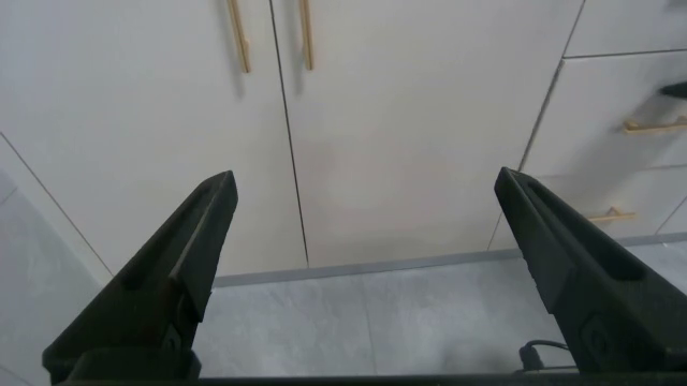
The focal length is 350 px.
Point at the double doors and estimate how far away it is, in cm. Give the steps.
Pixel: (408, 139)
Opposite edges: (6, 137), (528, 137)
Size in pixels = 528 − 6 = 522 px
Actual size ≈ 77.3 cm
Distance = focal length × actual size / size in pixels = 350 × 77.3 / 522 = 51.8 cm
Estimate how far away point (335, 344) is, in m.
0.76
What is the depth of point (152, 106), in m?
0.46
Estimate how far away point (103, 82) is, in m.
0.43
